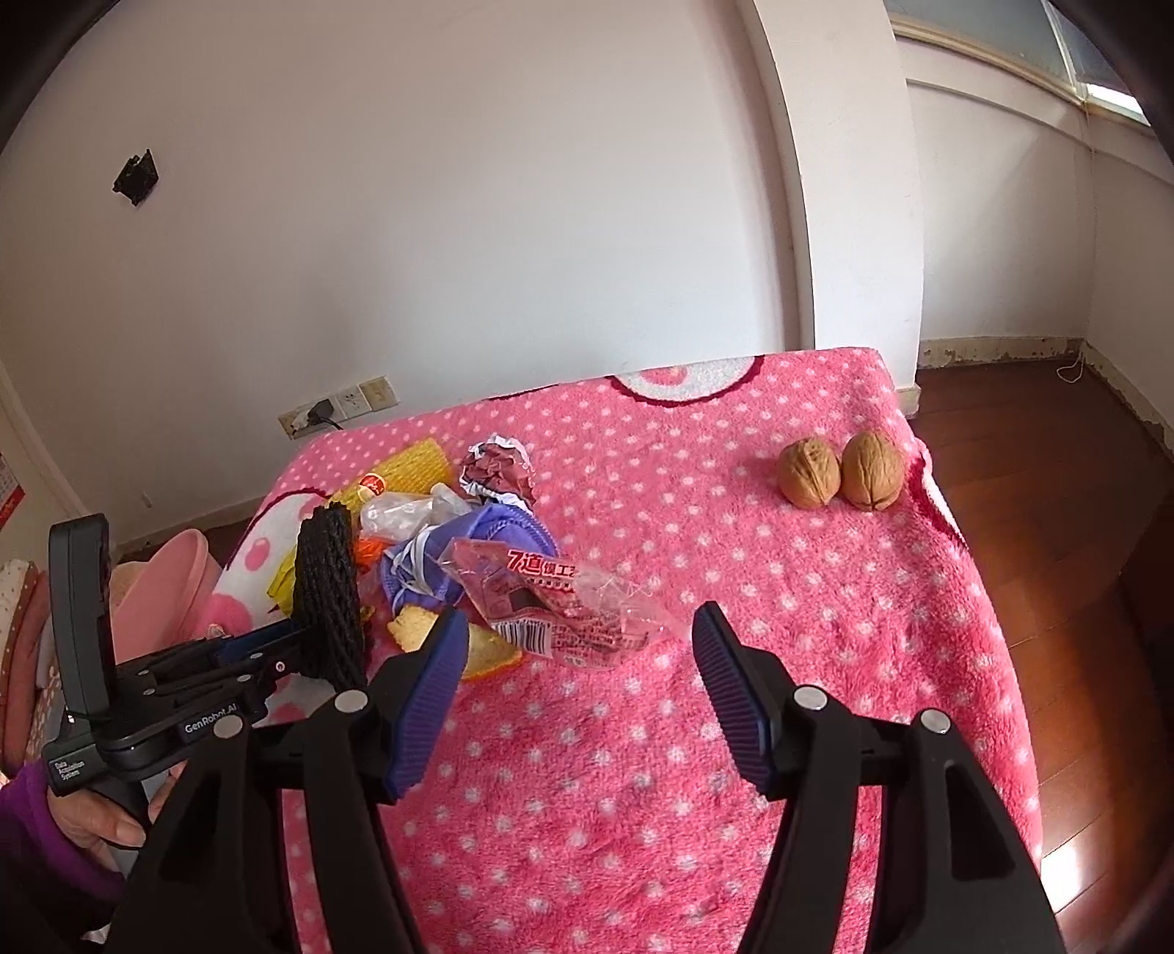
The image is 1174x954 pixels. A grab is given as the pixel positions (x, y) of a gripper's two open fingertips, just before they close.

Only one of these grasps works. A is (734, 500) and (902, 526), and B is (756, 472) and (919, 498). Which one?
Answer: B

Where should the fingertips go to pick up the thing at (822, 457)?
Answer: [[763, 489], [911, 486]]

